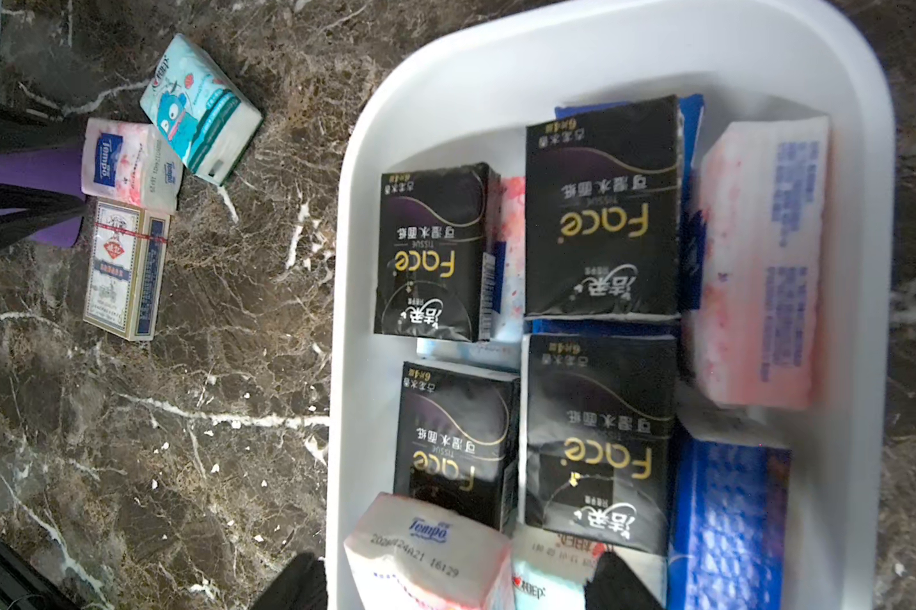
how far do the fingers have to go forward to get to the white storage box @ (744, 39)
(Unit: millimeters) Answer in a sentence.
Counting only the direction the gripper points, the white storage box @ (744, 39) is ahead of the jaw tips by 82 mm.
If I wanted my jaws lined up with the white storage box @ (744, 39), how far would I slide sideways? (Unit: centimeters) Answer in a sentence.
The lateral move that lines the hand up with the white storage box @ (744, 39) is 8 cm right.
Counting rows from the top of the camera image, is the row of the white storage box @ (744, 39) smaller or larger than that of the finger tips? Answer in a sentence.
The row number is smaller for the white storage box @ (744, 39).
